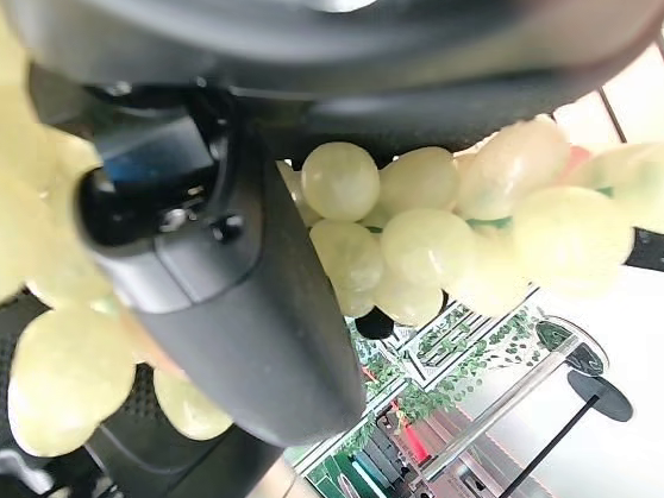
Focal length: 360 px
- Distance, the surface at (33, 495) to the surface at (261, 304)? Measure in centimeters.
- Just about 10.8 cm.
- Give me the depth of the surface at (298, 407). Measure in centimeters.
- Roughly 7.8 cm.
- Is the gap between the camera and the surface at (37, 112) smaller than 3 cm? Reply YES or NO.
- NO.
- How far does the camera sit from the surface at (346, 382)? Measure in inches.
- About 3.5 in from the camera.
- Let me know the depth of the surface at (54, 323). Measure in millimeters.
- It's roughly 83 mm from the lens.
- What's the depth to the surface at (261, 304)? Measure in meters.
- 0.061 m, roughly.
